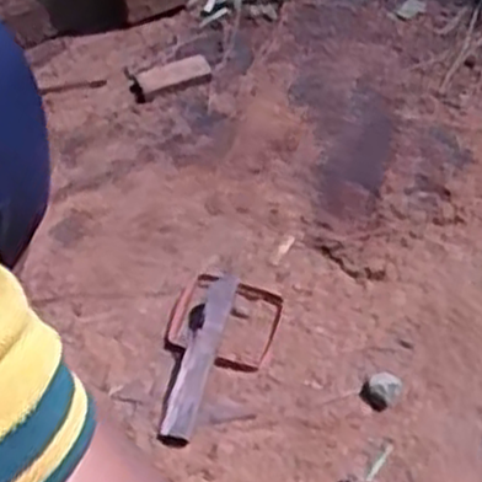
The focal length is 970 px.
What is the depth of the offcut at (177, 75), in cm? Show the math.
Edge pixels: (138, 87), (209, 64)
True span ≈ 6.6 cm
Span in pixels = sqrt((209 - 138)^2 + (87 - 64)^2) = 75 px
Depth = focal length * true span / span in pixels = 970 * 6.6 / 75 = 85.4 cm
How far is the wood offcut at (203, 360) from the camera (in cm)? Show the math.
Edge pixels: (222, 275), (169, 443)
True span ≈ 11.9 cm
Span in pixels = sqrt((222 - 169)^2 + (443 - 275)^2) = 176 px
Depth = focal length * true span / span in pixels = 970 * 11.9 / 176 = 65.6 cm
